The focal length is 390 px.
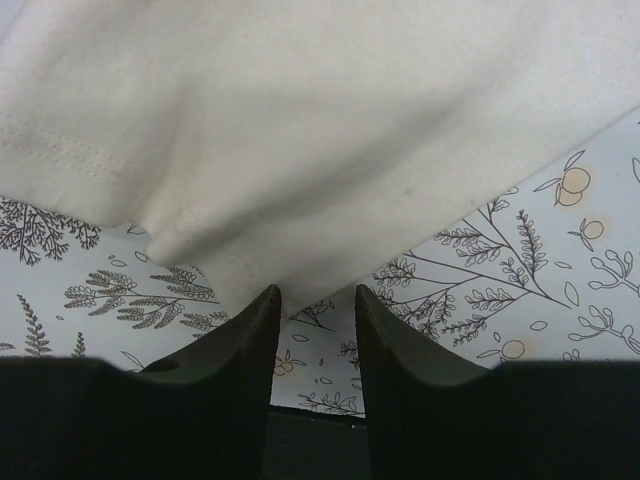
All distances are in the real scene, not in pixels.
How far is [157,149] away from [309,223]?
2.23 inches

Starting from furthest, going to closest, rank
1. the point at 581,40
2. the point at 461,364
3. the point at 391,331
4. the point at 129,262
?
the point at 129,262, the point at 581,40, the point at 391,331, the point at 461,364

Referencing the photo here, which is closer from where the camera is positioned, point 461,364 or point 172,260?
point 461,364

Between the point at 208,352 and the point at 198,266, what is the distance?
0.073 meters

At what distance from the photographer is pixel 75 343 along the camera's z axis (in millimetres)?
167

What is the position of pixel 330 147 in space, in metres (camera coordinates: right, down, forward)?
(0.003, -0.032, 0.130)

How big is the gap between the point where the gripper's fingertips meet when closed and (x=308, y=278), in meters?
0.007

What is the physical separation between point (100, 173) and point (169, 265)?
0.044 metres

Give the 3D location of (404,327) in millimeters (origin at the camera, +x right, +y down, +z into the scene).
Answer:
(22, 21, 101)

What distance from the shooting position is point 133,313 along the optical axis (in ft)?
0.527

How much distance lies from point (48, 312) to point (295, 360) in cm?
10.5

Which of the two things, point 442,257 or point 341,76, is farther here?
point 442,257

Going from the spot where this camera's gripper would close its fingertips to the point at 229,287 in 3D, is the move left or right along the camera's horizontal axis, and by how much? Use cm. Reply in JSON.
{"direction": "left", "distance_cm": 3.4}

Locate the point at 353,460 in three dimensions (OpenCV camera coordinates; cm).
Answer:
(1.5, 10.0, 18.0)

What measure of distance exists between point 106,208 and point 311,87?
0.248 ft

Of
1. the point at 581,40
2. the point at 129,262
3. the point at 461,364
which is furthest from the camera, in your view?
the point at 129,262

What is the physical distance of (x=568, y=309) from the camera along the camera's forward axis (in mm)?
150

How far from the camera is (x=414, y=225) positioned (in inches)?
5.57

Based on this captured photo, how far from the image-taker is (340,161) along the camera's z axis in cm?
13.2

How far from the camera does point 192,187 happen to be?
0.137m

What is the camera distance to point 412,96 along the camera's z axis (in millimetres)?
124

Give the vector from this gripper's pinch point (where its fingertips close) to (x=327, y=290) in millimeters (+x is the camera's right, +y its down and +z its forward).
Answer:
(4, -1, 3)

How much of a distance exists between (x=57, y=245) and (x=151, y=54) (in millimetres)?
86

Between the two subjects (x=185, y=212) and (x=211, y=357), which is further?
(x=185, y=212)

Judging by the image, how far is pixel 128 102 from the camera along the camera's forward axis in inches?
4.52

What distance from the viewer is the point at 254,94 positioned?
127mm

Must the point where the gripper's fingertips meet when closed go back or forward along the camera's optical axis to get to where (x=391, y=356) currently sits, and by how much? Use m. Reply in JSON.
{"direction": "back", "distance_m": 0.069}
